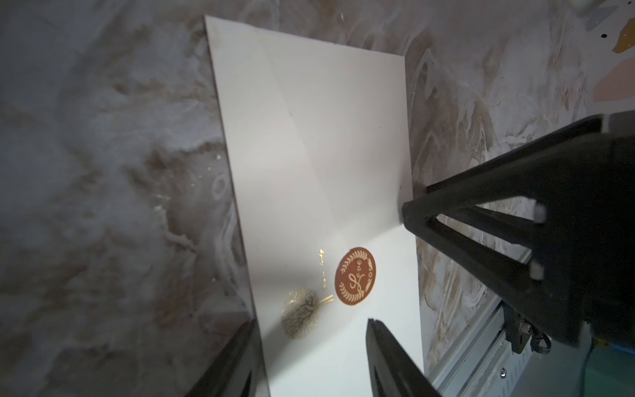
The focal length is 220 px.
Question: How much more forward travel do the fingers need to be level with the cream envelope at (x=312, y=98)?
A) 53 millimetres
B) 108 millimetres
Answer: A)

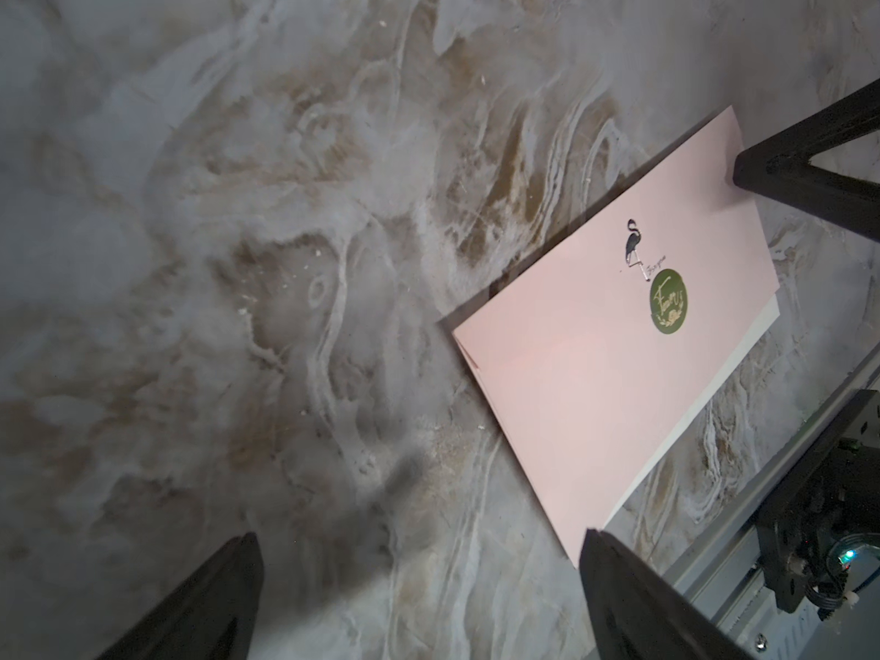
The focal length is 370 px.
Question: How much more forward travel do the fingers need to be level with the pink envelope at (x=599, y=351)?
A) 84 millimetres
B) 132 millimetres
Answer: A)

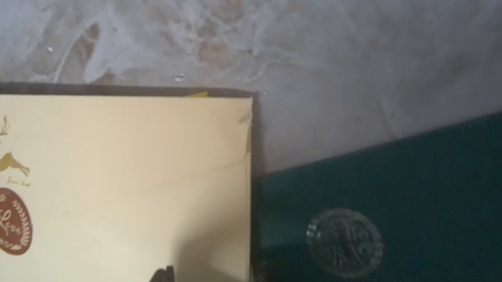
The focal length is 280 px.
Question: How much more forward travel do the fingers need to be level with the cream envelope at (x=40, y=199)?
A) 30 millimetres
B) 53 millimetres
Answer: A)

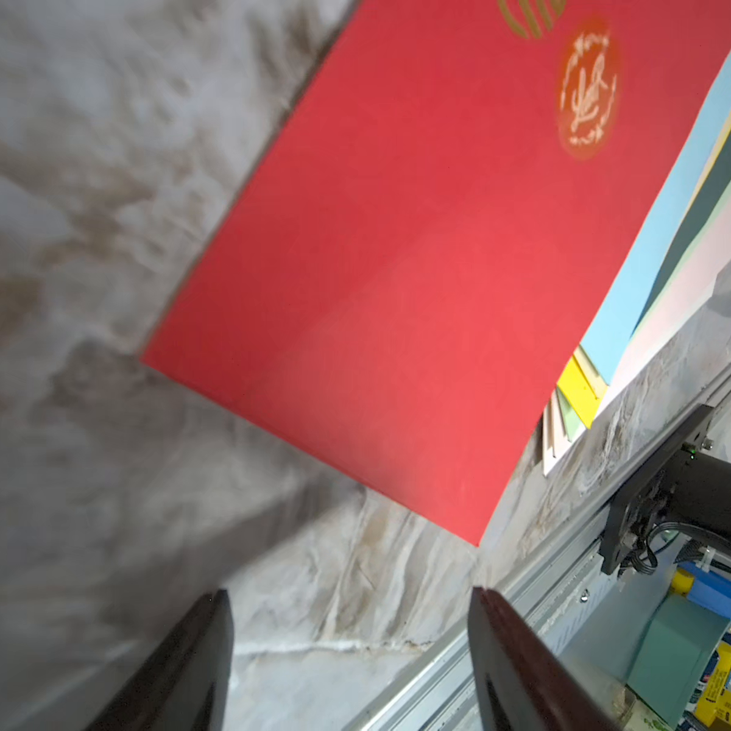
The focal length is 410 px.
Question: How much more forward travel do the fingers need to be level with the red envelope at (x=384, y=308)?
A) 45 millimetres
B) 29 millimetres
C) 18 millimetres
Answer: B)

